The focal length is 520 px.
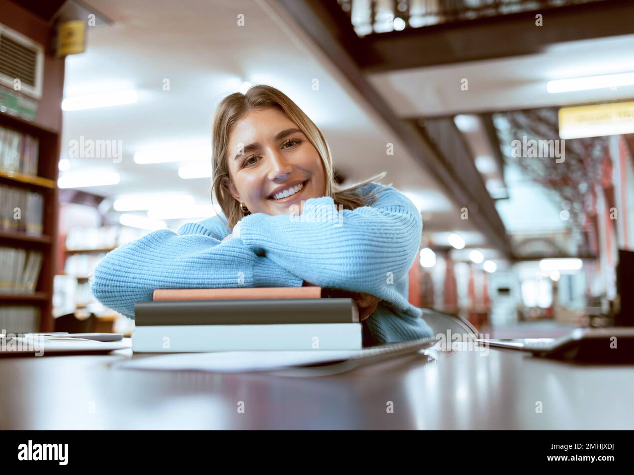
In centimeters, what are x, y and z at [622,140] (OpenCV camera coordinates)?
(454, -145, 774)

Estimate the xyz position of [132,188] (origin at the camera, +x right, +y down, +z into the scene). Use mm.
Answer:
(-3169, -847, 8947)

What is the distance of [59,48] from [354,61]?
2379 mm

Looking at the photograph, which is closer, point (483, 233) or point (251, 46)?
point (251, 46)

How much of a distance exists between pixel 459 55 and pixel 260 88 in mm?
3765

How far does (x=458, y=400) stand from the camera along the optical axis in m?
0.40

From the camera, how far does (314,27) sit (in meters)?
3.98

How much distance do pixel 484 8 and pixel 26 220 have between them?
3.87 metres

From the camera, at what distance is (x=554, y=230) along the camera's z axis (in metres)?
24.1

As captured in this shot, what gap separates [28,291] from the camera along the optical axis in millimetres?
3305

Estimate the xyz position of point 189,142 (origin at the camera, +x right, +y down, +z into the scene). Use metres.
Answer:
(-1.63, -1.21, 6.62)

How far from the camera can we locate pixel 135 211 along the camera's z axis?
35.2 feet

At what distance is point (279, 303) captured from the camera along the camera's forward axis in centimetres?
59

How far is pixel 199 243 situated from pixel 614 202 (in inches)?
423

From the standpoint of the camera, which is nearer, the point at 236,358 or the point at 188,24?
the point at 236,358

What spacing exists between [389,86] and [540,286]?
87.6ft

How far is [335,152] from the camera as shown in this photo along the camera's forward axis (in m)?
6.96

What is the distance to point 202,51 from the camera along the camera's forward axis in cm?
435

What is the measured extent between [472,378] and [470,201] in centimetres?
1092

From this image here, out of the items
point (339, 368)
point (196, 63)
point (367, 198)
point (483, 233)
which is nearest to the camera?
point (339, 368)

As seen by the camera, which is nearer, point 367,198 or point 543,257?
point 367,198

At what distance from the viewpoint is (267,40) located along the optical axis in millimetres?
4155

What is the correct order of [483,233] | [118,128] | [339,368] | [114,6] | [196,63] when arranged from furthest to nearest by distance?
[483,233], [118,128], [196,63], [114,6], [339,368]
